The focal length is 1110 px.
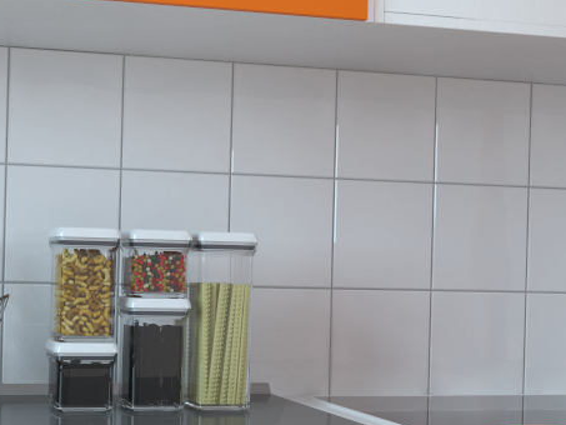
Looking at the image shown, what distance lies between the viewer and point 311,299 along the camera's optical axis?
189 centimetres

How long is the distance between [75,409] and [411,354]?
0.67 m

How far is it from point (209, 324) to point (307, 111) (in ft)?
1.54

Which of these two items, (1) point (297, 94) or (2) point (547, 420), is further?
(1) point (297, 94)

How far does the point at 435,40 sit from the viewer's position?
1.69 meters

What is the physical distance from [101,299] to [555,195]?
923 mm

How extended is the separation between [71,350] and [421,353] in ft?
2.29

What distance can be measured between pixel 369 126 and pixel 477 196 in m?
0.24

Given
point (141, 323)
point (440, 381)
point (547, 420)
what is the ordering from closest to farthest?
point (141, 323)
point (547, 420)
point (440, 381)

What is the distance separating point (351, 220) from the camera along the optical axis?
6.33 feet

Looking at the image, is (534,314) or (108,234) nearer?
(108,234)

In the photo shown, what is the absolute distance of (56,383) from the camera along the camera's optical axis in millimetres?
1524

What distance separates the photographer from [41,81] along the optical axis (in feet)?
5.68

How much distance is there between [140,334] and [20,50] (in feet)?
1.65

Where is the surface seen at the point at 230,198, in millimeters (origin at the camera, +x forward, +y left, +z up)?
(1850, 87, 24)

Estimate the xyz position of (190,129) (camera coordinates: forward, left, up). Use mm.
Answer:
(1824, 152, 136)

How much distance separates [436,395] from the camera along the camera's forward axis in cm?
193

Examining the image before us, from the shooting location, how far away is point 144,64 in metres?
1.80

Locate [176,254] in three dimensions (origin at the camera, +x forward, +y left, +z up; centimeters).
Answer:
(159, 15, -6)

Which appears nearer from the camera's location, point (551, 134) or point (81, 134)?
point (81, 134)

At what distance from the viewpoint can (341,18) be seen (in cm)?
154

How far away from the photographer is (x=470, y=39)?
1.69 meters

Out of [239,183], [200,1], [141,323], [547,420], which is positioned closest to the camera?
[200,1]
